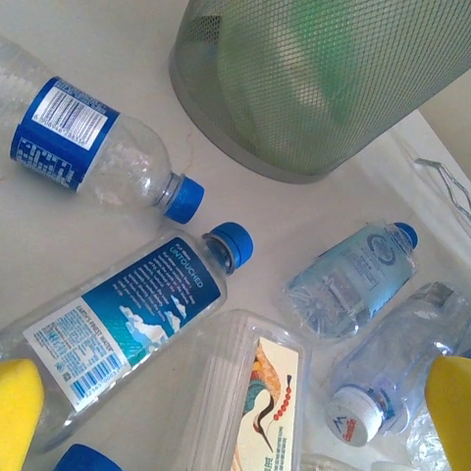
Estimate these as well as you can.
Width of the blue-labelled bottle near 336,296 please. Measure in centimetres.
The real width of the blue-labelled bottle near 336,296 is roughly 5.4 centimetres.
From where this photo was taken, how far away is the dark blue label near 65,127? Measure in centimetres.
From the viewpoint of this photo, the dark blue label near 65,127 is 21.1 centimetres away.
